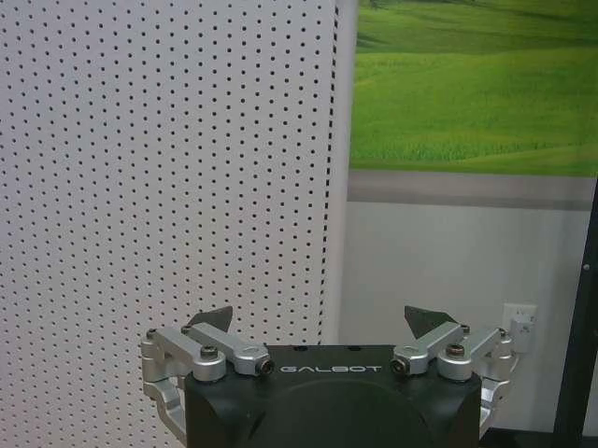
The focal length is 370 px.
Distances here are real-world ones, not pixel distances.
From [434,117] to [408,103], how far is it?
0.242 ft

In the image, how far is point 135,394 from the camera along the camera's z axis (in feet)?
1.730

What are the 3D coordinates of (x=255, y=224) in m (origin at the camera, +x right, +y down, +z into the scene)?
(-0.055, -0.006, 0.467)

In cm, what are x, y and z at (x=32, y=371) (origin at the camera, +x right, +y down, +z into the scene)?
(-38.7, 20.6, 53.1)

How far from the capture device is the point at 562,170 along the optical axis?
0.929m

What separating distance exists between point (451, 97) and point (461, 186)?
0.226 metres

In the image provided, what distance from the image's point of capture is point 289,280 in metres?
0.480

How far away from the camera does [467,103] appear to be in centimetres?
92.4

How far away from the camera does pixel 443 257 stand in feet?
3.254

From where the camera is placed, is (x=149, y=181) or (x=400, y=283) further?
(x=400, y=283)

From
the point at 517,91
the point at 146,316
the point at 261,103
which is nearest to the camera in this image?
the point at 261,103

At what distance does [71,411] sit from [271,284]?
1.189 ft

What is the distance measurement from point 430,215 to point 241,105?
68.8 centimetres

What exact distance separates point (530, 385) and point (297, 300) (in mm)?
913

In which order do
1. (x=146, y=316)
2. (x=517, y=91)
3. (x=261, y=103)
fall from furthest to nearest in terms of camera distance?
1. (x=517, y=91)
2. (x=146, y=316)
3. (x=261, y=103)

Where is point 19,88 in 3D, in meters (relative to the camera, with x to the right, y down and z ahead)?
(-0.354, -0.179, 0.462)

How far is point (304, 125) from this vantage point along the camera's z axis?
439mm

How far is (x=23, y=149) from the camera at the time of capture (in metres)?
0.475

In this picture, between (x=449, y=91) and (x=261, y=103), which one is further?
(x=449, y=91)

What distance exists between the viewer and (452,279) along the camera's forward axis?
999 mm

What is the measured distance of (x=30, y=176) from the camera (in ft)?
1.576

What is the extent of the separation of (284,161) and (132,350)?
34.0 cm
